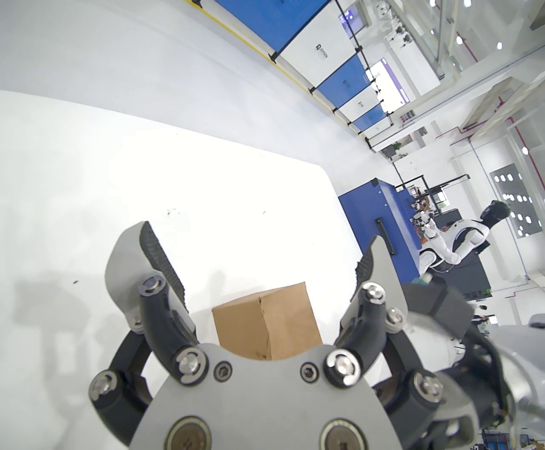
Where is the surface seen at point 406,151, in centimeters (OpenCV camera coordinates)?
(406.0, -228.2, 569.3)

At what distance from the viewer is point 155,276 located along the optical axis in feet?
0.254

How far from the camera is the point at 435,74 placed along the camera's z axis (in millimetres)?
4396

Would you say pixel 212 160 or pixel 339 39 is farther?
pixel 339 39

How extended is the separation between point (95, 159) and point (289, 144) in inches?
92.75

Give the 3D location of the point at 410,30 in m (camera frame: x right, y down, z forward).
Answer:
(3.264, -4.489, 4.109)

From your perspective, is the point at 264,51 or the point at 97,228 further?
the point at 264,51

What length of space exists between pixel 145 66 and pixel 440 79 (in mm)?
6341

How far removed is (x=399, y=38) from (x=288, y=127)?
183.01 inches

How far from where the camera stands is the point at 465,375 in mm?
171

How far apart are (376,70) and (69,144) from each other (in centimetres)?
660.4

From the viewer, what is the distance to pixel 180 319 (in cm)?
7.3

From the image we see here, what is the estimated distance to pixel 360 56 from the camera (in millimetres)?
3654

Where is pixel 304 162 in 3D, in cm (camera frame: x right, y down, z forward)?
(11.9, -20.2, 61.1)

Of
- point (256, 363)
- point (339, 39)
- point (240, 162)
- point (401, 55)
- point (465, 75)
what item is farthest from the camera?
point (401, 55)

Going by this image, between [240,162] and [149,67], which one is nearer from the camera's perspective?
[240,162]

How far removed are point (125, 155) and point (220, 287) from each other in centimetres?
19.1

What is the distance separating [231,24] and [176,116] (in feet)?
7.036

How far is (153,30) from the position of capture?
135.3 cm

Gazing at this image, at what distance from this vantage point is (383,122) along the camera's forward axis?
5415mm

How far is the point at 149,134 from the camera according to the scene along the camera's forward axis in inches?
10.22

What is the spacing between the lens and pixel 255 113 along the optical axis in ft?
6.574

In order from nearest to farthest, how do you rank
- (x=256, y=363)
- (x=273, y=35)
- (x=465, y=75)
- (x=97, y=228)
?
(x=256, y=363)
(x=97, y=228)
(x=273, y=35)
(x=465, y=75)
